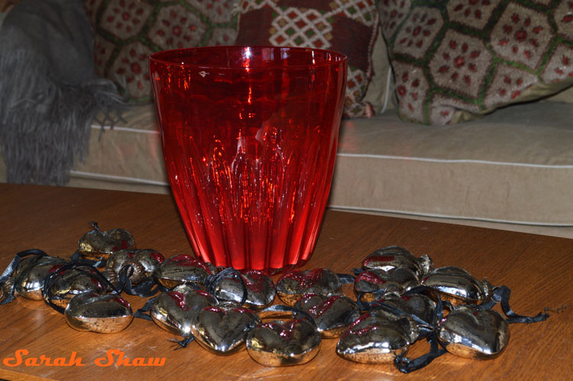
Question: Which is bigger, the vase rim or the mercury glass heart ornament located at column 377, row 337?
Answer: The vase rim

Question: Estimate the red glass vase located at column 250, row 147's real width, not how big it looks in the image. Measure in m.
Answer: 0.227m

